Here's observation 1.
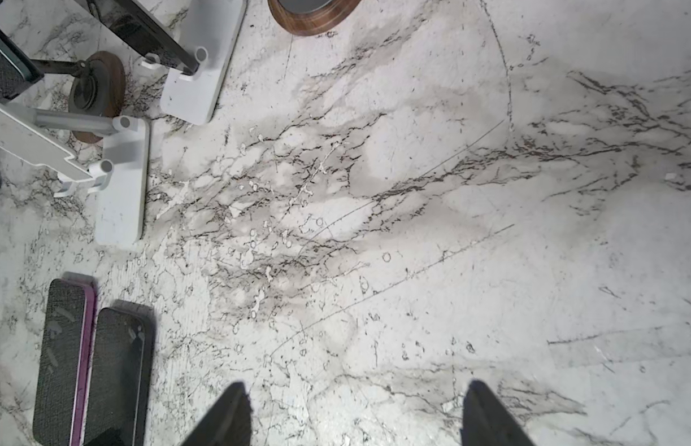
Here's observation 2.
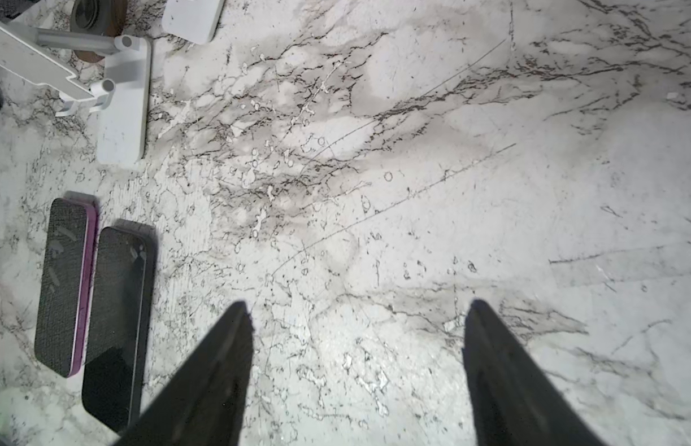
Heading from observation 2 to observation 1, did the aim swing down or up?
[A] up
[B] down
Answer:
[A] up
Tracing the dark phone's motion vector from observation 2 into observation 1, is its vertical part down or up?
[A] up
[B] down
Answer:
[B] down
